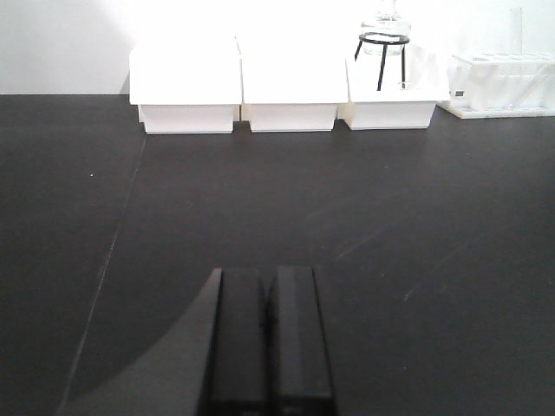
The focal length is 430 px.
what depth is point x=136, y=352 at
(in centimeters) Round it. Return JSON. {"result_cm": 29}
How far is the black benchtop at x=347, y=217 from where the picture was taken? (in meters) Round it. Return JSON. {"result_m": 0.45}
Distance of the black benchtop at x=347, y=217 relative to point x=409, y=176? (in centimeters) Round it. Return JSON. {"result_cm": 14}
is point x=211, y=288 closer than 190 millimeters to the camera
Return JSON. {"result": true}
